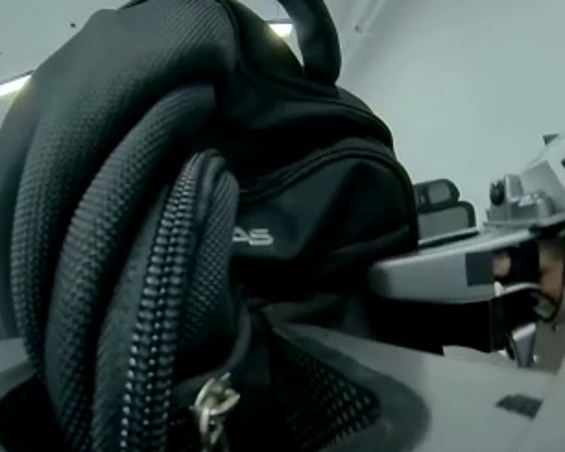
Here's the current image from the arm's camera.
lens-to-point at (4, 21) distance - 1.33 m
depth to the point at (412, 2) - 2.09 m
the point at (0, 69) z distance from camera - 1.81 m
